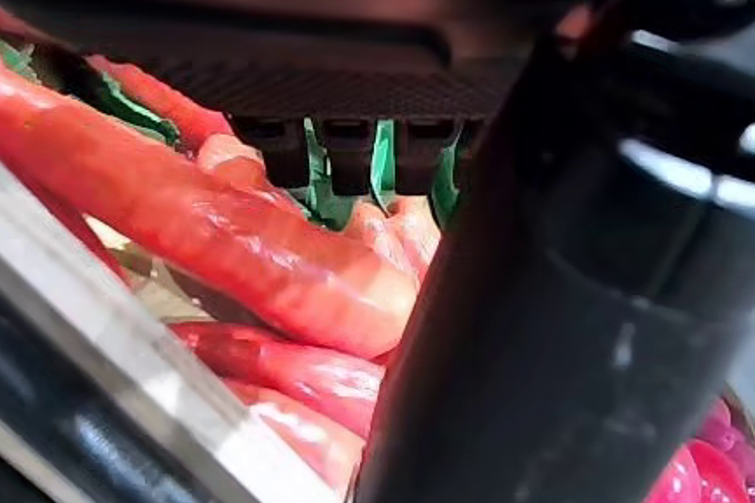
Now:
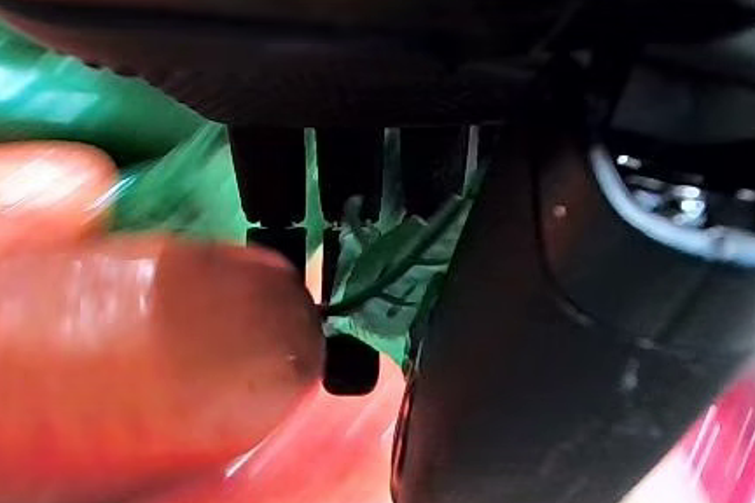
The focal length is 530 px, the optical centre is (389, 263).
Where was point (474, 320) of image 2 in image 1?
on the gripper
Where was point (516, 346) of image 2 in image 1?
on the gripper
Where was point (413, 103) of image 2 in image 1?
on the gripper
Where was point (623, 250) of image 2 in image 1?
on the gripper
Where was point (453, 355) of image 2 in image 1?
on the gripper
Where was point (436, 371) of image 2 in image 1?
on the gripper
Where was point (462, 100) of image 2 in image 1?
on the gripper
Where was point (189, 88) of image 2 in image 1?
on the gripper
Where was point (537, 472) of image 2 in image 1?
on the gripper
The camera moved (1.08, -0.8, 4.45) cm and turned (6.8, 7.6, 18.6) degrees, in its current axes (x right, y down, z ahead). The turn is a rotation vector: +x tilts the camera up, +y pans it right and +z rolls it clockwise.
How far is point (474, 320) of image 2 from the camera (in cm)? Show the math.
In image 1: it moves with the camera, so can't triangulate
Depth by eye ~ 6.2 cm
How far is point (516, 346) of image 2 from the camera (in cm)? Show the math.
In image 1: it moves with the camera, so can't triangulate
Depth by eye ~ 5.8 cm
